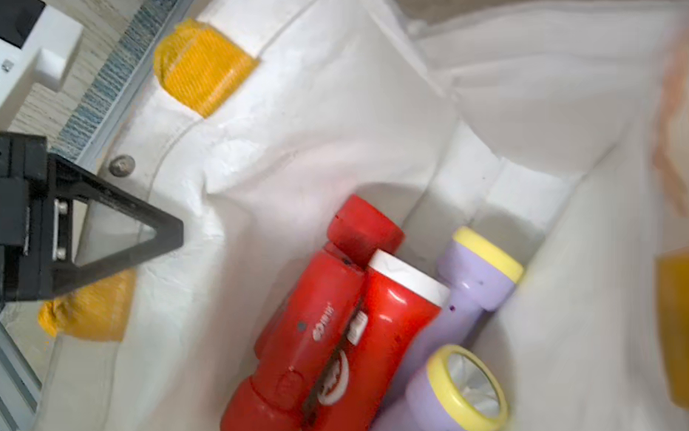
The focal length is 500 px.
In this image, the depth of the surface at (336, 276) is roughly 282mm.
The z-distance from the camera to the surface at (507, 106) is 207mm.
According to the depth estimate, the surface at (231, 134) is 248mm from the camera.
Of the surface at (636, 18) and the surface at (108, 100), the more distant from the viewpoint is the surface at (108, 100).
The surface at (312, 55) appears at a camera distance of 222mm.
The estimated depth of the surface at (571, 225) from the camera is 316mm.
